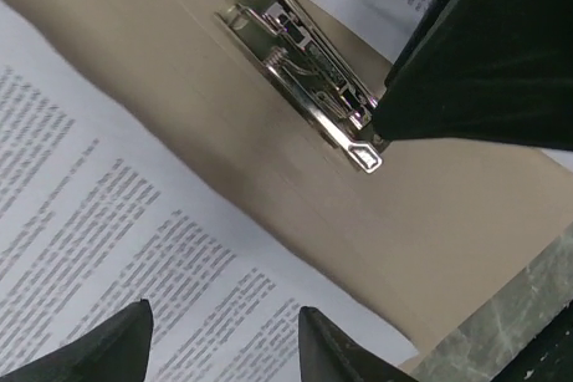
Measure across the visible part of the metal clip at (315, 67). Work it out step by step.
Real size ≈ 3.1 cm
Edges: (283, 94), (336, 51)
Apparent size = √((336 − 283)² + (94 − 51)²) = 68 px
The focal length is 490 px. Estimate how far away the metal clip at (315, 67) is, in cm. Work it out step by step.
Distance from the camera = focal length × real size ÷ apparent size = 490 × 3.1 ÷ 68 = 22.3 cm
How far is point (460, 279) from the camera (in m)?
0.259
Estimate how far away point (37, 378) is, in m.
0.087
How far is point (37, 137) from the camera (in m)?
0.214
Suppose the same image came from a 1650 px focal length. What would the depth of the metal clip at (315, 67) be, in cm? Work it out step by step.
Distance from the camera = focal length × real size ÷ apparent size = 1650 × 3.1 ÷ 68 = 75.2 cm
